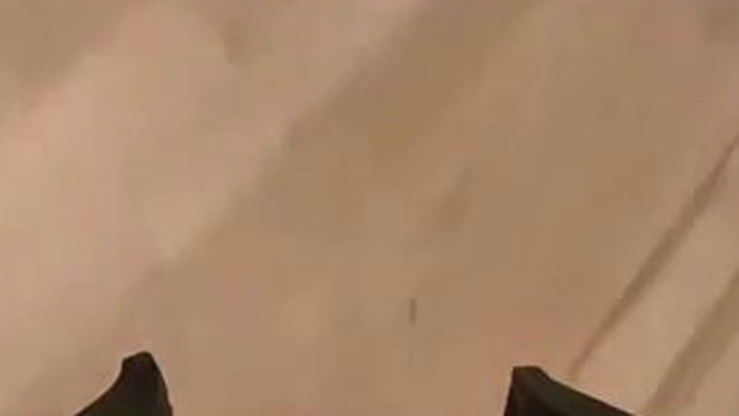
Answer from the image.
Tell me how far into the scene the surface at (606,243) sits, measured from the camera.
Around 43.5 cm.
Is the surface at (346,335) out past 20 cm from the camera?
Yes.
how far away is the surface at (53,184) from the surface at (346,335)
Around 16.0 cm.
